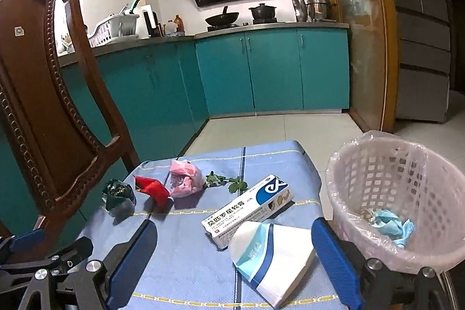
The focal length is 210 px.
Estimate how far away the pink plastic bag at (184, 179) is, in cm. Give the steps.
True span: about 6.4 cm
Opposite edges: (181, 160), (188, 196)
Span in pixels = sqrt((188 - 181)^2 + (196 - 160)^2) = 37 px
Distance from the camera = focal length * true span / span in pixels = 210 * 6.4 / 37 = 36.3 cm
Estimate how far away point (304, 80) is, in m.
1.600
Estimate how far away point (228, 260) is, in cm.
25.2
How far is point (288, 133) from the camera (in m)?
1.502
